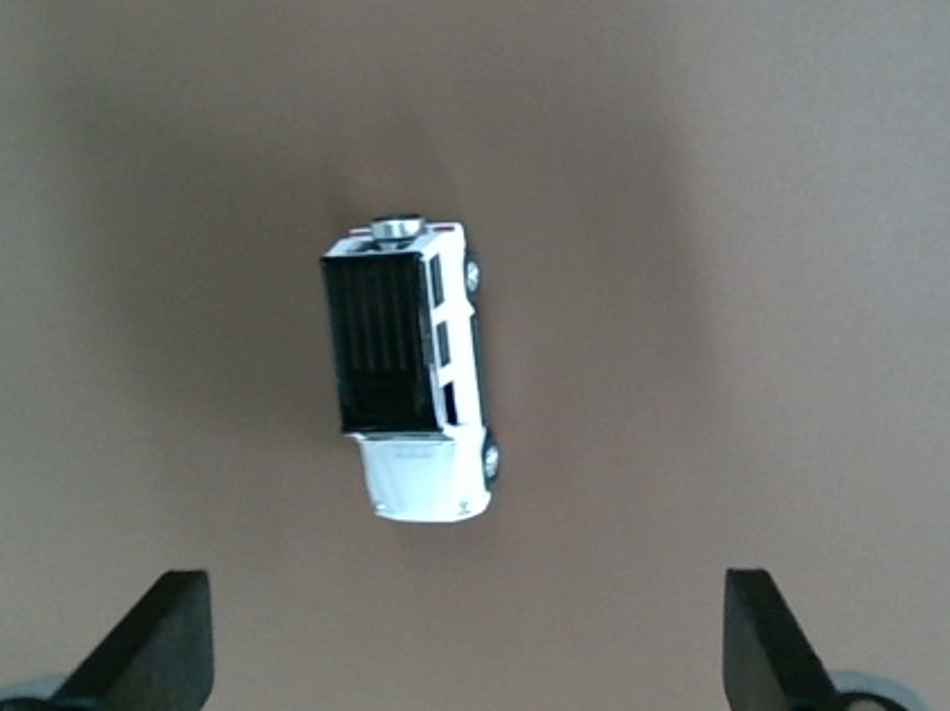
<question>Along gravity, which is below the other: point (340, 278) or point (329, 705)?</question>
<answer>It's point (329, 705).</answer>
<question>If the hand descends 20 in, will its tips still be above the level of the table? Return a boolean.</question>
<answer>false</answer>
